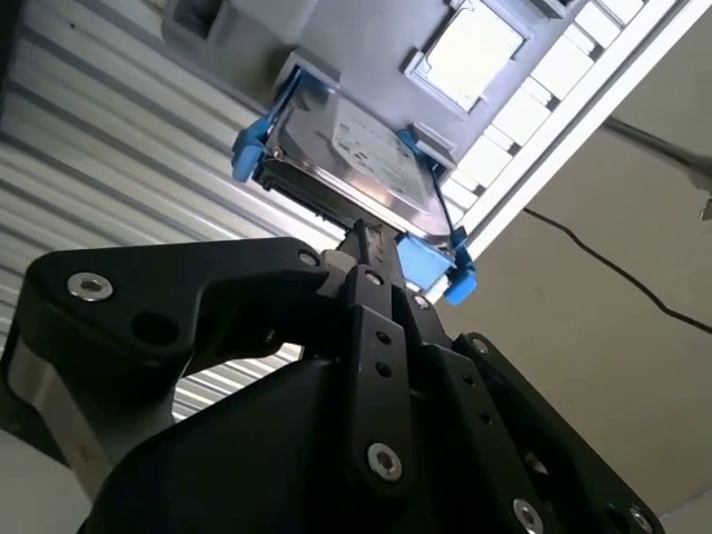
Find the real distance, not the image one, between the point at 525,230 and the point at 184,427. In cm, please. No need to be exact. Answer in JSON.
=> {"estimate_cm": 137}
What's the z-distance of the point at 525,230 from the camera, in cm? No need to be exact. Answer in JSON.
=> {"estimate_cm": 132}
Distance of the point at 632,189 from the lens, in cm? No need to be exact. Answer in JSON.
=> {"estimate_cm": 124}
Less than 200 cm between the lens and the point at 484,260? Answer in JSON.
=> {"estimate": true}
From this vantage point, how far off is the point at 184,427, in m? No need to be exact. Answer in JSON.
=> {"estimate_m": 0.06}
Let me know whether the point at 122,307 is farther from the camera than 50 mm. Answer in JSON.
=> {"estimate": true}
